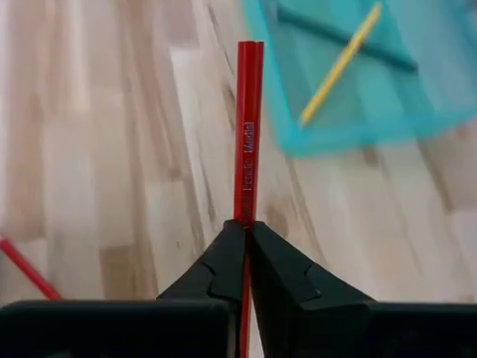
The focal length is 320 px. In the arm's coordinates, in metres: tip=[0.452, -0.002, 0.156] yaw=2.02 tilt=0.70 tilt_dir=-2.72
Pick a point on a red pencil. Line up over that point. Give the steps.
Red pencil: pixel (247, 129)
Where the gripper would land: (231, 273)
Gap right in the image ≈ -0.003 m
Gap up in the image ≈ 0.029 m
Image right, in the arm's axes = (cos(yaw), sin(yaw)) = (cos(2.02), sin(2.02)) = (-0.434, 0.901)
Image up, in the arm's axes = (-sin(yaw), cos(yaw)) = (-0.901, -0.434)
Move = gap right × image right + gap up × image up = -0.003 × (-0.434, 0.901) + 0.029 × (-0.901, -0.434) = (-0.025, -0.015) m
Goal = tip + move = (0.452, -0.002) + (-0.025, -0.015) = (0.427, -0.017) m
Distance to move = √((-0.025)² + (-0.015)²) = 0.029 m
Already lined up (within 0.02 m)? 0.029 ≥ 0.02, so no
